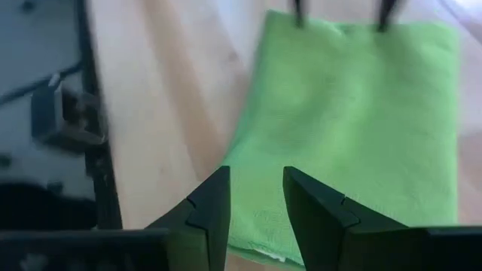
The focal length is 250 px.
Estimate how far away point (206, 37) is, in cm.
24.6
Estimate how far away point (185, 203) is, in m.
0.070
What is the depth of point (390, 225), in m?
0.060
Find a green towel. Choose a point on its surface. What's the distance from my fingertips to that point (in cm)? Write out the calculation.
Where the fingertips would meet: at (263, 176), depth ≈ 10.9 cm
Green towel: at (349, 117), depth ≈ 18.3 cm
Ahead = object depth − fingertip depth = 18.3 − 10.9 = 7.4 cm
Right of the fingertips ≈ 7.1 cm
Down from the fingertips ≈ -3.1 cm
Total distance = √(ahead² + right² + down²) = √(7.4² + 7.1² + (-3.1)²) = 10.7 cm
